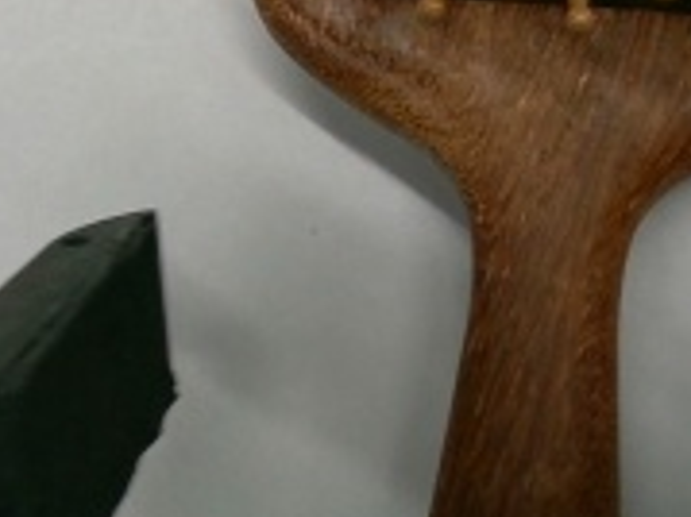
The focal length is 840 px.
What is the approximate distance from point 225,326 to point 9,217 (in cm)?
3.5

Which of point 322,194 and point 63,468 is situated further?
point 322,194

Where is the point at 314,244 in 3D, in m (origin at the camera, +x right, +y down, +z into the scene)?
(-0.004, -0.002, 0.114)

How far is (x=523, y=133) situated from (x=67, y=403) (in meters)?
0.056

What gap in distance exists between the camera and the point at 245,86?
0.118 m

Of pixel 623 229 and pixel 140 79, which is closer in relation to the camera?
pixel 623 229

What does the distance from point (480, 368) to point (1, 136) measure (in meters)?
0.076

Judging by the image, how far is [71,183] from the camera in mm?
120

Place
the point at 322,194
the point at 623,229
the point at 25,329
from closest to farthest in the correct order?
the point at 25,329
the point at 623,229
the point at 322,194

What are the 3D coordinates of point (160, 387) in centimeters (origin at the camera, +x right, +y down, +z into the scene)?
(-1.9, 1.4, 9.2)

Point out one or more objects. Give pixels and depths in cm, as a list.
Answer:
- hairbrush (557, 221): 9.4 cm

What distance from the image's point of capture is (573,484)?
0.090 m

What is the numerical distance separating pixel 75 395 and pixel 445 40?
0.056m

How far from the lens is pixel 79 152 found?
0.120 meters

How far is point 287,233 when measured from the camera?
0.115 m

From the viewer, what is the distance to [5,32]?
0.124 meters

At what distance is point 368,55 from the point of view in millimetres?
99

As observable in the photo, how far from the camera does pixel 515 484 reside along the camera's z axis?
0.091m
